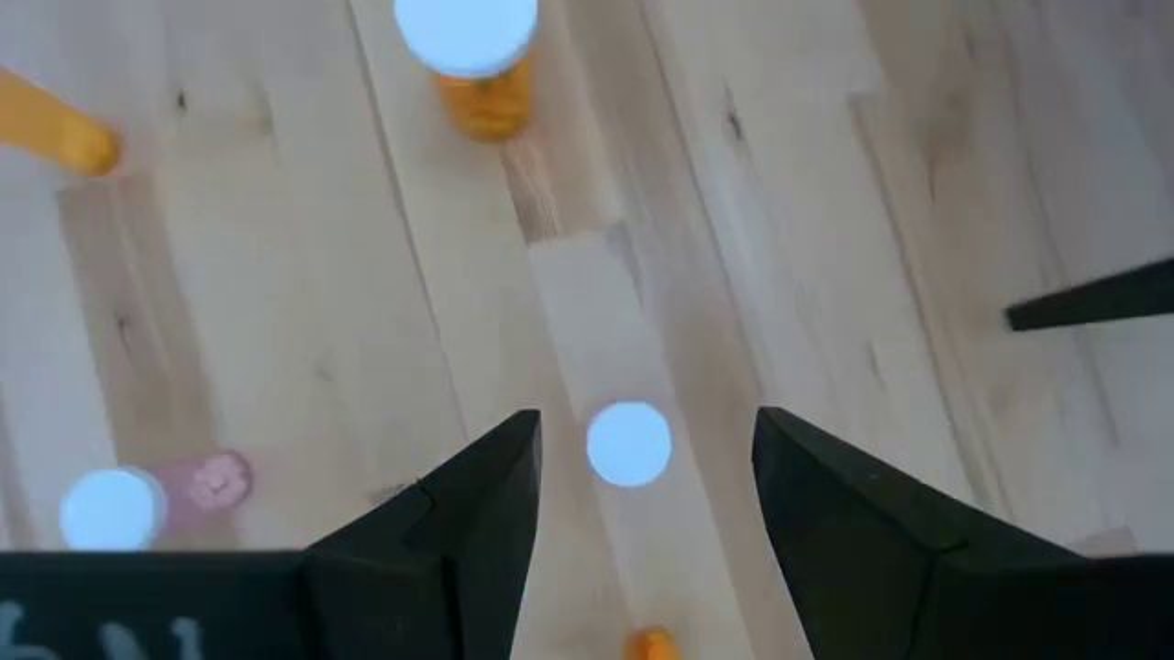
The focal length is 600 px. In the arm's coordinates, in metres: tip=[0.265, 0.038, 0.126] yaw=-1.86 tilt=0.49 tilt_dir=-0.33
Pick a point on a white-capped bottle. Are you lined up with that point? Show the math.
White-capped bottle: at (630, 446)
Spot straight below the gripper: (625, 428)
Offset right in the image ≈ 0.002 m
Offset up in the image ≈ -0.006 m
Image right, in the arm's axes = (cos(yaw), sin(yaw)) = (cos(-1.86), sin(-1.86)) = (-0.285, -0.958)
Image up, in the arm's axes = (-sin(yaw), cos(yaw)) = (0.958, -0.285)
Move = offset right × image right + offset up × image up = 0.002 × (-0.285, -0.958) + (-0.006) × (0.958, -0.285) = (-0.006, 0.000) m
Goal = tip + move = (0.265, 0.038) + (-0.006, 0.000) = (0.259, 0.038) m
Distance to move = √((-0.006)² + 0.000²) = 0.006 m
Lined up (within 0.02 m)? 0.006 < 0.02, so yes
